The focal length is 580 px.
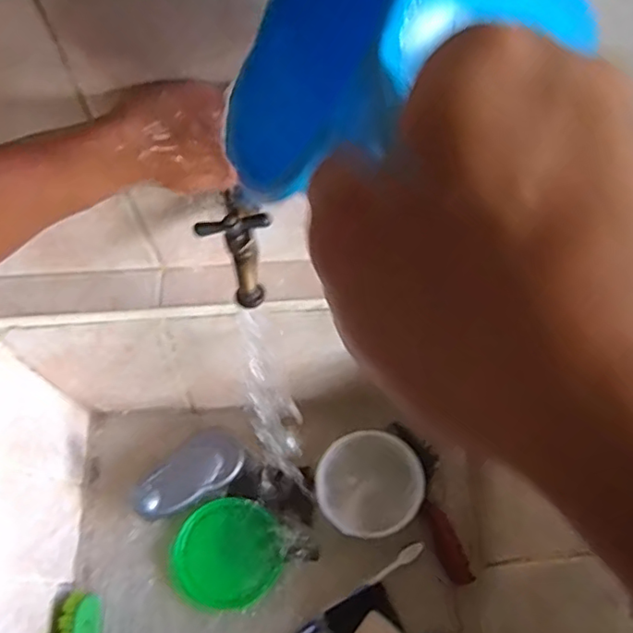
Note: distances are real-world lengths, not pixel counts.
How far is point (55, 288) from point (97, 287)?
4.3 centimetres

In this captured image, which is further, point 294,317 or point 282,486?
point 282,486

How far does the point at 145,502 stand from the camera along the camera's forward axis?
2.044 feet

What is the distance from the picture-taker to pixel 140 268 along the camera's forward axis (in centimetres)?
60.9

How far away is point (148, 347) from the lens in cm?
63.4

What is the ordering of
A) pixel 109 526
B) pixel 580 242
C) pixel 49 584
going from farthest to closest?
pixel 109 526
pixel 49 584
pixel 580 242

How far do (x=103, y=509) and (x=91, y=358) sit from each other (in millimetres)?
182

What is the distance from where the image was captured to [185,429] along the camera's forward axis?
70.9cm

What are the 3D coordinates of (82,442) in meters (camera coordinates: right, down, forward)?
(-0.278, 0.151, 0.680)

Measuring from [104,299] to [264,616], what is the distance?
37.7cm

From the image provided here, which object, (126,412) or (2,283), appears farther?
(126,412)

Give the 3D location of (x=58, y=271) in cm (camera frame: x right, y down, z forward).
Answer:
(-26.8, -4.5, 60.7)

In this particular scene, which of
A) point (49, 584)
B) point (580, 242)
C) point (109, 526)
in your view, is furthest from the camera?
point (109, 526)

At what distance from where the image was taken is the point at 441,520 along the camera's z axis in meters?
0.632

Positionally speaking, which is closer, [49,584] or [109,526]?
[49,584]

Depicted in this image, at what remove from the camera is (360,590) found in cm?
60.5

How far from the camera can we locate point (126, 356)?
641 mm

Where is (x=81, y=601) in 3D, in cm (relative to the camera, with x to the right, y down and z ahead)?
(-24.5, 29.8, 58.3)

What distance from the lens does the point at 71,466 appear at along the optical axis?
0.660 metres

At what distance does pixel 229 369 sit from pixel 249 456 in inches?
4.21

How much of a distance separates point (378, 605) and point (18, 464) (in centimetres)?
40.9

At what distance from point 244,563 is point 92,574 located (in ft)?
0.562

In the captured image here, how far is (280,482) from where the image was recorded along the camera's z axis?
671 millimetres
